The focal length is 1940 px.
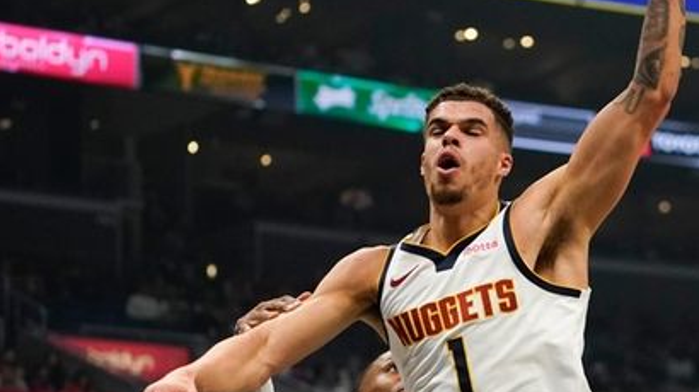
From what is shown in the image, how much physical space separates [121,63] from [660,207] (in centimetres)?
1517

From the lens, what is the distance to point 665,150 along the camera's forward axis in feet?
119

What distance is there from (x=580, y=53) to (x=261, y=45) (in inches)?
268

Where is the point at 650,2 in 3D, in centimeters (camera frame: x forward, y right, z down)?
(529, 82, -53)

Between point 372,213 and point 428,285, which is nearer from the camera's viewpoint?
point 428,285

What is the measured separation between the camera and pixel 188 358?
28.6 metres

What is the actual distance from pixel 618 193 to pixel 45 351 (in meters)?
22.1

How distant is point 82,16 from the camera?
3365 centimetres

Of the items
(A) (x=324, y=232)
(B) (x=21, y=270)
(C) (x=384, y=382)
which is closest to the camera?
(C) (x=384, y=382)

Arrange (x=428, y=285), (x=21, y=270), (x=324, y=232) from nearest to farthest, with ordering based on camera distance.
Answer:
(x=428, y=285) < (x=21, y=270) < (x=324, y=232)

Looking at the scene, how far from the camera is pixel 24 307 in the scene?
93.7 feet

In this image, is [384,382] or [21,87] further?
[21,87]

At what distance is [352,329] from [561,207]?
26.1 meters

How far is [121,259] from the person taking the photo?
111 feet

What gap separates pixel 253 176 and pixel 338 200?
6.46 feet

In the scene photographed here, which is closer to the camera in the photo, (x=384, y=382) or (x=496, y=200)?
(x=496, y=200)

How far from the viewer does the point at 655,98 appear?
5.01 meters

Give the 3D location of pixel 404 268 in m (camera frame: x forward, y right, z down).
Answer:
(5.28, 0.15, 0.20)

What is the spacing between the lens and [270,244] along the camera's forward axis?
36411 millimetres

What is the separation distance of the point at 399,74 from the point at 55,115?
6.78 m

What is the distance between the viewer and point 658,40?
16.8 ft

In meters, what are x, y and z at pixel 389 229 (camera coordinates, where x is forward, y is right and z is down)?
(38.87, 0.80, 0.67)

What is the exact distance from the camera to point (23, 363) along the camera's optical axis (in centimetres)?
2588
